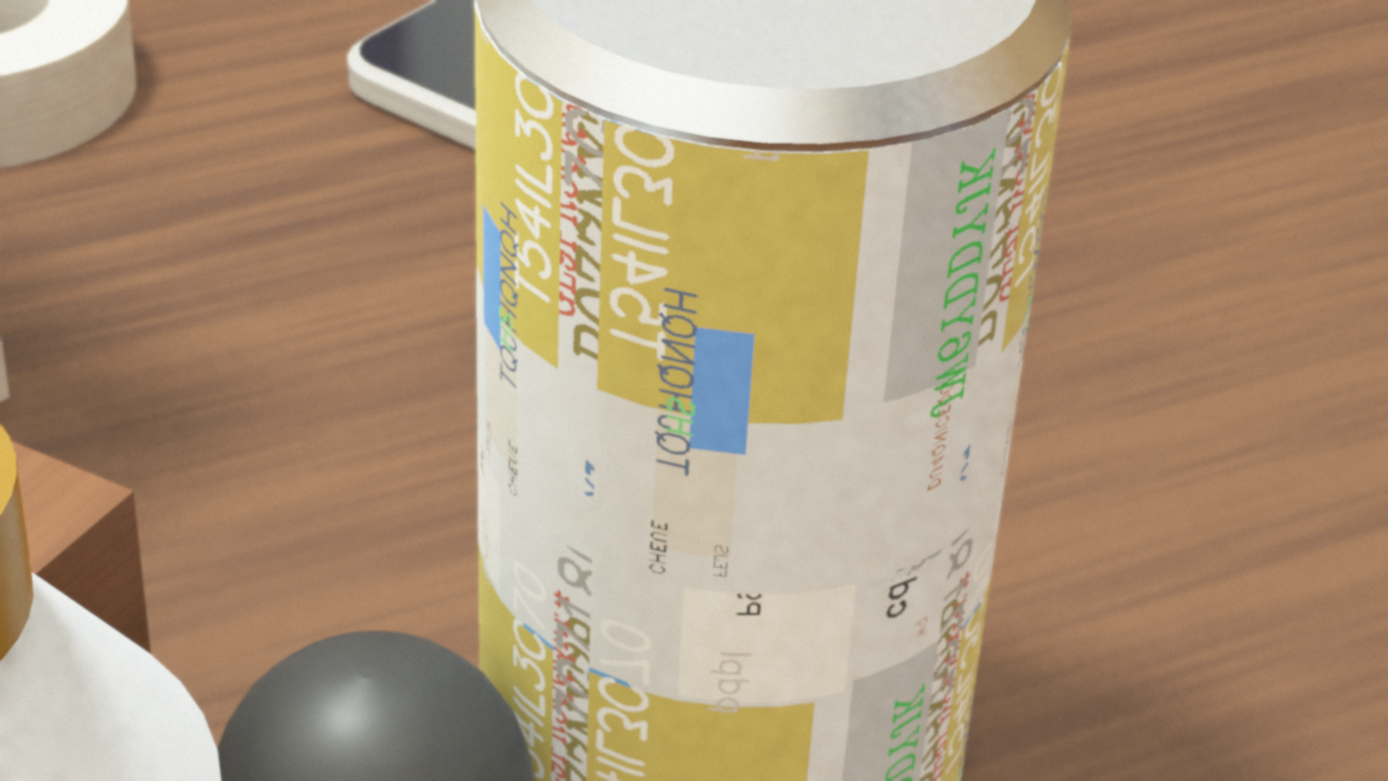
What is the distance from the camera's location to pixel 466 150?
483 mm

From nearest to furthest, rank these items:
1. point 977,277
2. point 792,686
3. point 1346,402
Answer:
point 977,277
point 792,686
point 1346,402

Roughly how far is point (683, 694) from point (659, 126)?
7.7 centimetres

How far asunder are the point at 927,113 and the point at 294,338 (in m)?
0.192

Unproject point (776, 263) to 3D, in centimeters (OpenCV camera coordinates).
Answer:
(0.9, -1.3, 26.9)

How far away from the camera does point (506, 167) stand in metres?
0.282

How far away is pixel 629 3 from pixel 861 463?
57mm

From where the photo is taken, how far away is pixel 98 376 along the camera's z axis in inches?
16.58

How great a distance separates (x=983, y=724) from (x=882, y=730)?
0.052 meters

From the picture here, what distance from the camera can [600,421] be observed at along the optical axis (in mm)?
288

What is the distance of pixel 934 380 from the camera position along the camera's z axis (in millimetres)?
286

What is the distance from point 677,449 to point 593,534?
1.9 centimetres

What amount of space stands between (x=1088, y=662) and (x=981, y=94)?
13.2 centimetres

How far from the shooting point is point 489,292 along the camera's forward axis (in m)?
0.297

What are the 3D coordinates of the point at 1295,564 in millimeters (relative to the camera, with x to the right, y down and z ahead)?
(92, 27, 396)

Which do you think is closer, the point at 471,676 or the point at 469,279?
the point at 471,676

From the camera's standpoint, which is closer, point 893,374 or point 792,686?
point 893,374

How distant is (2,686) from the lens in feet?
0.693

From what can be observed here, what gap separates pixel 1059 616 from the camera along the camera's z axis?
15.11 inches

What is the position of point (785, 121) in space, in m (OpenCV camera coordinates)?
(0.009, -0.027, 0.261)

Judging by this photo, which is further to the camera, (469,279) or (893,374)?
(469,279)

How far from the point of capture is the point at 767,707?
0.307 metres

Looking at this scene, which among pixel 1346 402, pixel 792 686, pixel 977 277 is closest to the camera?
pixel 977 277
